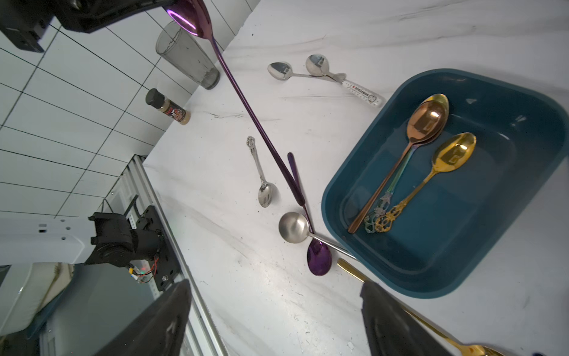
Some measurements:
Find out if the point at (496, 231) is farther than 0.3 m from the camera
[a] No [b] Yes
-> [a] No
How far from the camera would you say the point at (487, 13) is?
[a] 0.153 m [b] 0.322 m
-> [b] 0.322 m
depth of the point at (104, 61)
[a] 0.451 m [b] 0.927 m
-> [a] 0.451 m
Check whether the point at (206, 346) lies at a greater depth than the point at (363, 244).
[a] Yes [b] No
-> [a] Yes
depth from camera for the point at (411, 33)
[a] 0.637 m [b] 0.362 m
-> [b] 0.362 m
